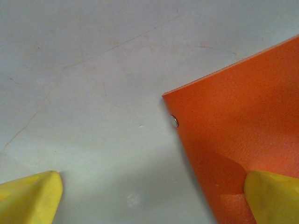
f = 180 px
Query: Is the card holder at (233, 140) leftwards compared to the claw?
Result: No
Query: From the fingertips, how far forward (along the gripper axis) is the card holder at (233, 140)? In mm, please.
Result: 5 millimeters
